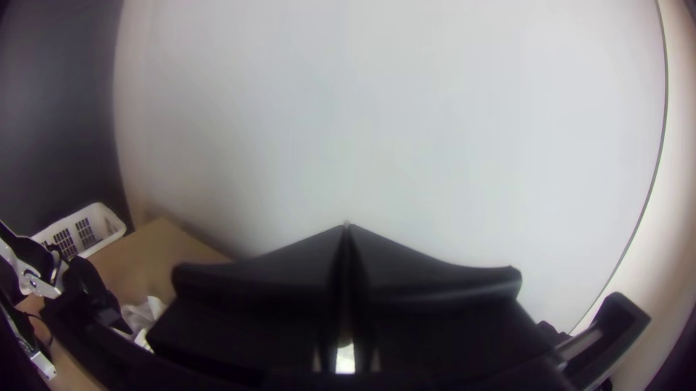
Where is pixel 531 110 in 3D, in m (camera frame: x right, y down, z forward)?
(0.350, -0.107, 0.374)

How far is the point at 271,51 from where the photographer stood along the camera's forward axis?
509 mm

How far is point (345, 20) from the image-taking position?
0.44m

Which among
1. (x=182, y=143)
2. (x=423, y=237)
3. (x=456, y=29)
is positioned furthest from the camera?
(x=182, y=143)

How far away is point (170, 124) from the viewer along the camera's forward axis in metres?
0.70

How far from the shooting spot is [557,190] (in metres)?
0.39

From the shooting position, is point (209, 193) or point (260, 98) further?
point (209, 193)

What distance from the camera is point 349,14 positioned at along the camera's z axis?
0.43 m

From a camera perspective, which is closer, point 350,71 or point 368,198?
point 350,71

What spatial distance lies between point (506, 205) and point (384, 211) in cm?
26.9

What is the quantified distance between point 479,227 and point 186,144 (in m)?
0.87

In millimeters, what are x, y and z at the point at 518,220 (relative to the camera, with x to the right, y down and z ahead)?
(369, 119, 443)

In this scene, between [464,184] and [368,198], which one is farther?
[368,198]

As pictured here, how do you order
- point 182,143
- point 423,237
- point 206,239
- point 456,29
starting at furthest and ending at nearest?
1. point 206,239
2. point 182,143
3. point 423,237
4. point 456,29

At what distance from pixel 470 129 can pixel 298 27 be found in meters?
0.41

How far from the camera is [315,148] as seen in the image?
0.54m

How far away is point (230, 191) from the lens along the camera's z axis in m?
0.67

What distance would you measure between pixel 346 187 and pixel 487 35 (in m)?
0.43

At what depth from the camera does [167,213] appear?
0.86m

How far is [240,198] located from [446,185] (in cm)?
54.7

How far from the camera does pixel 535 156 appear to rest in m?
0.40

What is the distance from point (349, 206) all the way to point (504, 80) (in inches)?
16.58

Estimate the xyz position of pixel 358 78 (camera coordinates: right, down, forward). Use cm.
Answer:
(1.9, -17.1, 46.7)
